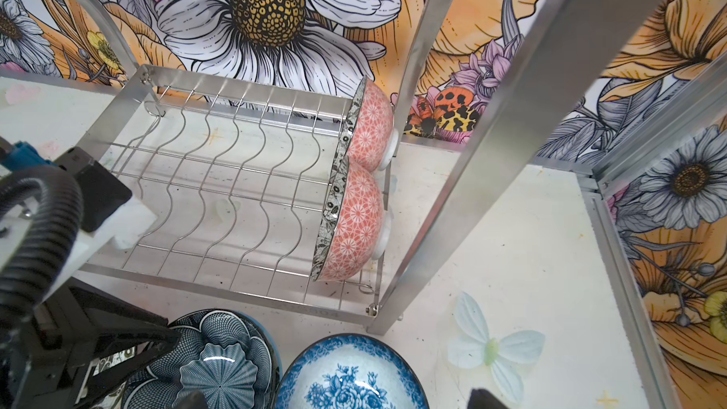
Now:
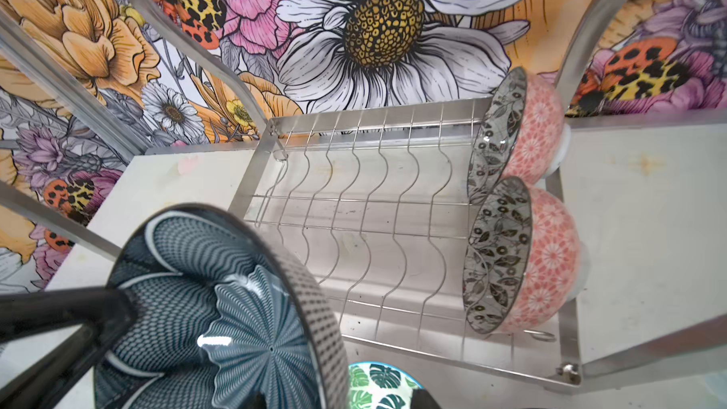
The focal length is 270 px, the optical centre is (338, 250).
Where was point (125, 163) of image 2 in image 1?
out of view
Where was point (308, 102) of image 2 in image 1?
[193, 62]
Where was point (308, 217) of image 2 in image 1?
[177, 176]
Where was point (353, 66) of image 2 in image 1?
[241, 37]
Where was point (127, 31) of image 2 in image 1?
out of view
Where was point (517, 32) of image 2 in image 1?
[377, 53]
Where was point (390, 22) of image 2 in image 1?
[276, 6]
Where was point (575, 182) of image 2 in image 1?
[411, 182]
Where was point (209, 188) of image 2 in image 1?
[49, 128]
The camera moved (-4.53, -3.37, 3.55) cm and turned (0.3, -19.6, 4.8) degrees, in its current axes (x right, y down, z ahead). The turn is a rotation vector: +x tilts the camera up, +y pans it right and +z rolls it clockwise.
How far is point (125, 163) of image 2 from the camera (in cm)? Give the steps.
In image 1: out of view, so can't triangulate
Depth by eye ~ 66.7 cm
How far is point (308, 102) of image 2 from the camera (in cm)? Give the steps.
In image 1: (193, 62)
Lens distortion: small, but non-square pixels can throw off triangulation
Depth by eye ~ 45.0 cm
